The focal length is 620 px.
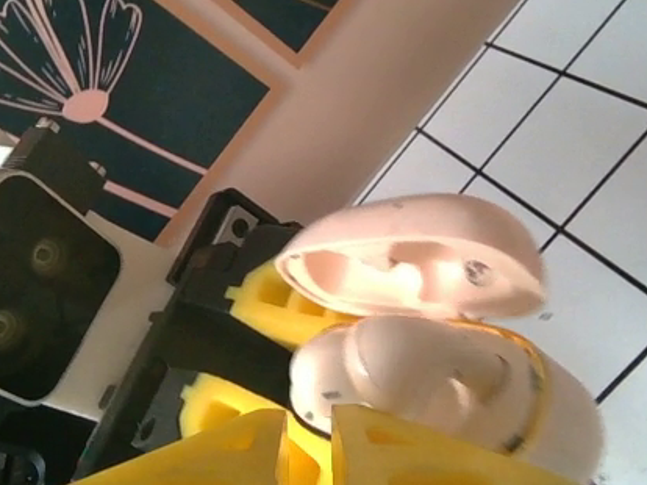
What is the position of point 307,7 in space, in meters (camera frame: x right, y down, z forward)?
(-0.016, -0.225, 0.579)

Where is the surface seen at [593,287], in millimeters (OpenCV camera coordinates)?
(168, 27, 393)

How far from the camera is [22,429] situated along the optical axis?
0.23 metres

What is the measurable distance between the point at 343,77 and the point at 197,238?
1.549 ft

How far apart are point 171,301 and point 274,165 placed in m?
0.49

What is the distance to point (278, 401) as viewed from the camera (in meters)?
0.15

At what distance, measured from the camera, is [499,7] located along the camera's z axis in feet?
2.09

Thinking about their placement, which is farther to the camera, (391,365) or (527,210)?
(527,210)

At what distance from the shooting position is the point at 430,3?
61.6cm

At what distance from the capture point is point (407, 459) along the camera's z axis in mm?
73

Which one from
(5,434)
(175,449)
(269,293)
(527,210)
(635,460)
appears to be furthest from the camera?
(527,210)

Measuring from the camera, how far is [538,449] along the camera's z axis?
8.9 centimetres

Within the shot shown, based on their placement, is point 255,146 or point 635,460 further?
point 255,146

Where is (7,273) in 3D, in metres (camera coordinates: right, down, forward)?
(-0.066, 0.006, 0.126)

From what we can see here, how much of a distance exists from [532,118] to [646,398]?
9.27 inches

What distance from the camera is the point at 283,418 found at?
87 millimetres

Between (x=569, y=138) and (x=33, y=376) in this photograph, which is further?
(x=569, y=138)

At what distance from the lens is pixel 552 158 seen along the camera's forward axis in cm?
45.9

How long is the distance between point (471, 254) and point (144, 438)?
9.8 centimetres

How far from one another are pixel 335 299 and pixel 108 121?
502 millimetres

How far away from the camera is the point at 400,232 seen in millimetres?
98

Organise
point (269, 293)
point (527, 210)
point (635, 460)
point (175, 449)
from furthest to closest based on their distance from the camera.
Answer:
point (527, 210), point (635, 460), point (269, 293), point (175, 449)

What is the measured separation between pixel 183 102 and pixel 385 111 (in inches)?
8.39
